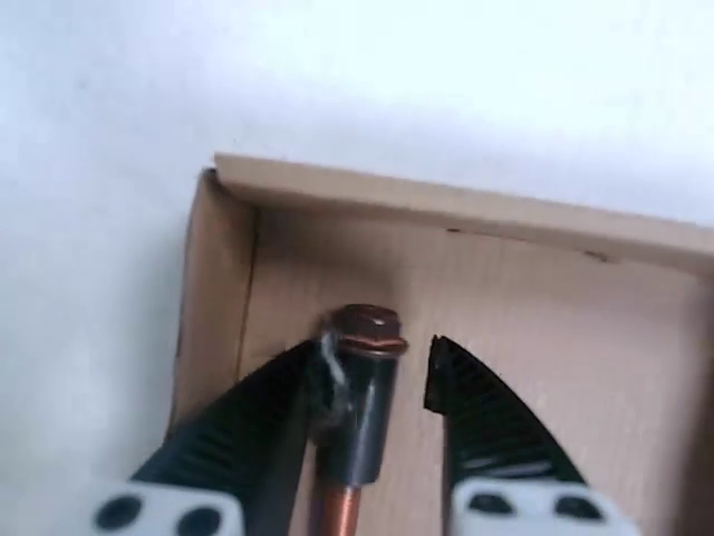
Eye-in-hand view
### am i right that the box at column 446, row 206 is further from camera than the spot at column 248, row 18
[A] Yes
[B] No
B

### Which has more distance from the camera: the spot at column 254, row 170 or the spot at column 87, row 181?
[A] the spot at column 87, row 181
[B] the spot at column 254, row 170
A

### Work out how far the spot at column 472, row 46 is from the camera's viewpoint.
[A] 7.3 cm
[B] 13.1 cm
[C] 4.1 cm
B

